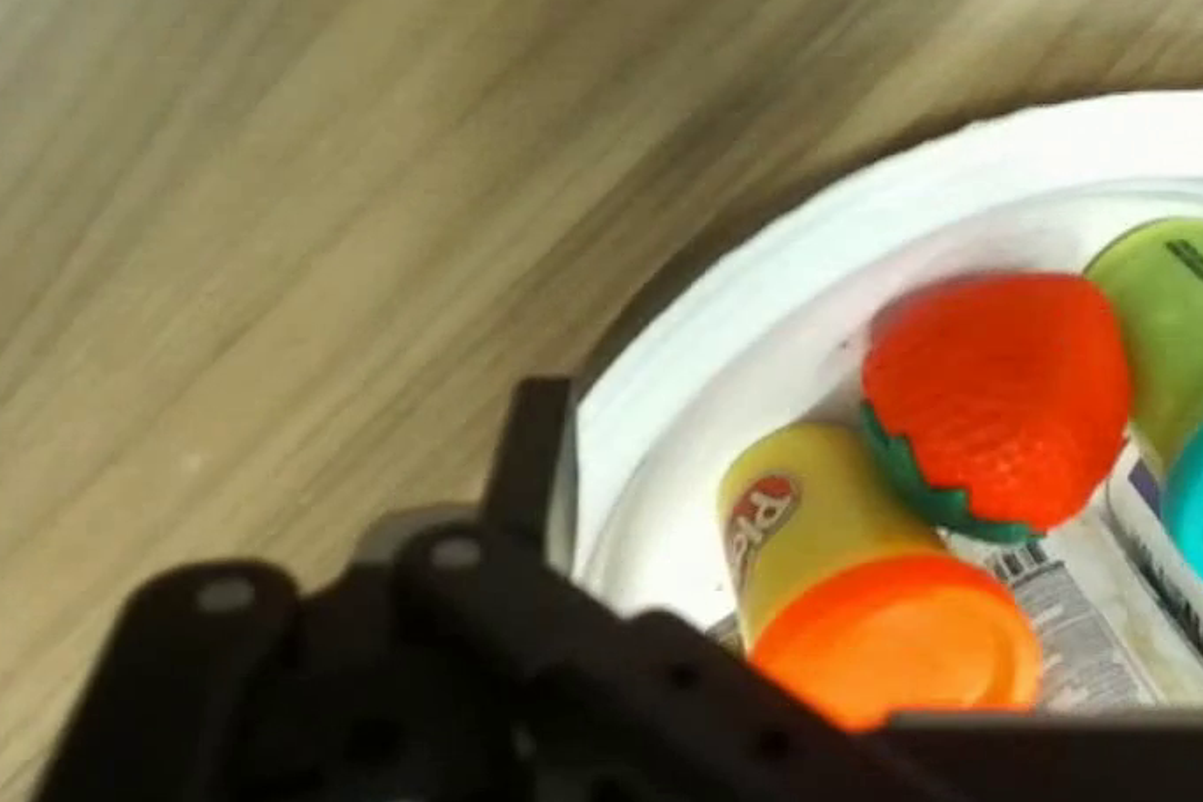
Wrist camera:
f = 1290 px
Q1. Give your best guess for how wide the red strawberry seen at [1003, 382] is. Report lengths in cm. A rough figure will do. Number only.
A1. 5

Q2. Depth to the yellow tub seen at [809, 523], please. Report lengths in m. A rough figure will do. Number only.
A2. 0.23

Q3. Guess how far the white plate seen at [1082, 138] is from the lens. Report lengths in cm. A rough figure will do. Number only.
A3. 21

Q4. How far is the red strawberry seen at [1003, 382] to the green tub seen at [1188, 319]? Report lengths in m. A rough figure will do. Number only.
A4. 0.03

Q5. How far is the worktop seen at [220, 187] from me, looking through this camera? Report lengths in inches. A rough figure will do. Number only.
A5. 8

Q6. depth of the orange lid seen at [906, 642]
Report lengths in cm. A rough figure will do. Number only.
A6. 21

